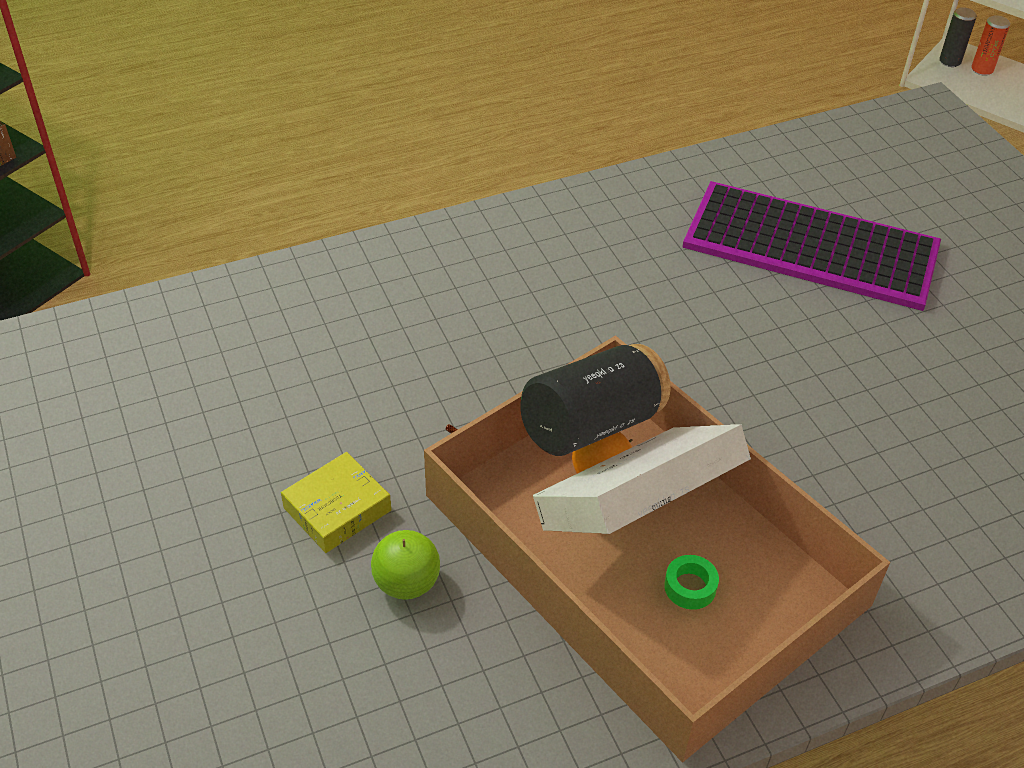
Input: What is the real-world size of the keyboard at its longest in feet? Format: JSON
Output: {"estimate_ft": 1.0}
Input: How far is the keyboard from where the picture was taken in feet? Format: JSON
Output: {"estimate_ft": 5.1}
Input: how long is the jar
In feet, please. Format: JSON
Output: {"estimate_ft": 0.5}
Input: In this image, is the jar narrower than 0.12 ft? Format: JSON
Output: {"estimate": false}
